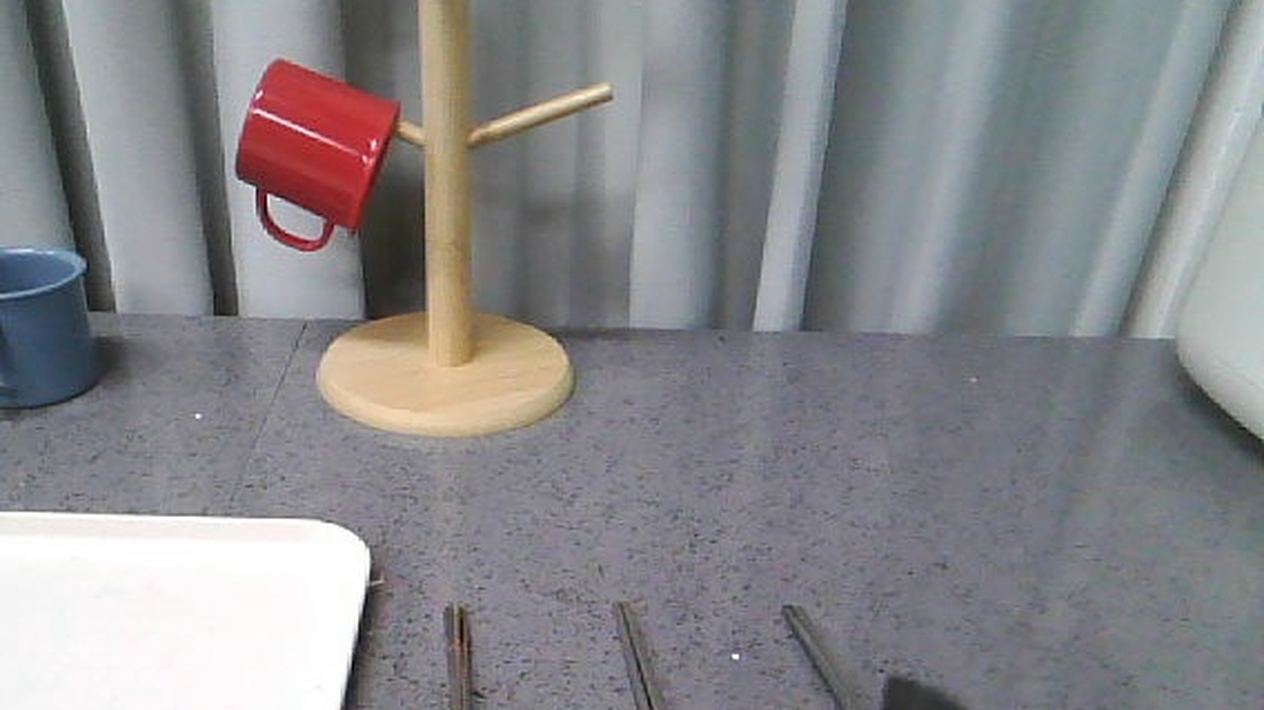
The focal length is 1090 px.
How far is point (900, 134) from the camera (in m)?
0.68
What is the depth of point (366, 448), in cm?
57.4
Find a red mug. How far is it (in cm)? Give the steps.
Location: (317, 136)
Opposite edges: (240, 135), (372, 184)
Size in pixels = √((372 − 240)² + (184 − 135)²) = 141 px
Physical size ≈ 6.8 cm
Depth = focal length × physical size / size in pixels = 1090 × 6.8 / 141 = 52.6 cm
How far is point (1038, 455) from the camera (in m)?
0.59
